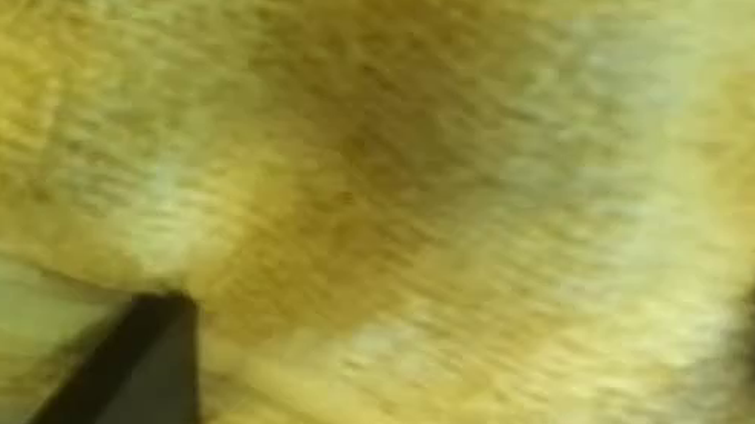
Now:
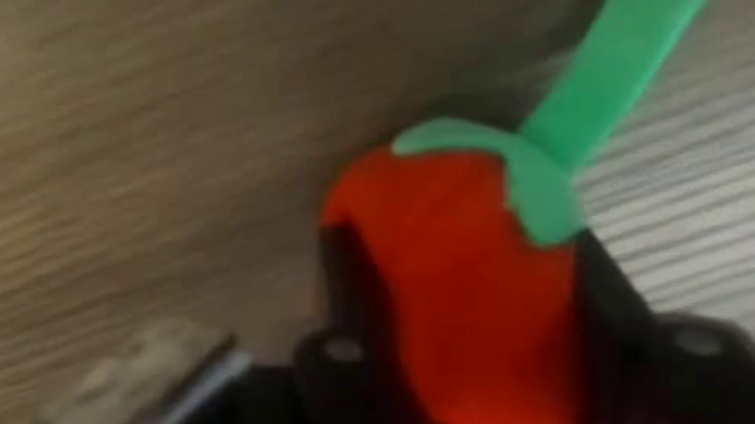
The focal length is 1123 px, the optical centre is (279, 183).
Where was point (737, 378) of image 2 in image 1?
on the gripper
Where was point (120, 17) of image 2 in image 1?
out of view
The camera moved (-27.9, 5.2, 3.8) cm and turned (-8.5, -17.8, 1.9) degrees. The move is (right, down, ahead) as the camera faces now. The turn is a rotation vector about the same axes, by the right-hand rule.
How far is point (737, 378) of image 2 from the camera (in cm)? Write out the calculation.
Match in image 1: it moves with the camera, so can't triangulate
Estimated depth ≈ 12.0 cm
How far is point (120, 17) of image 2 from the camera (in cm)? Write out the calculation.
Match in image 1: out of view, so can't triangulate
Estimated depth ≈ 17.4 cm
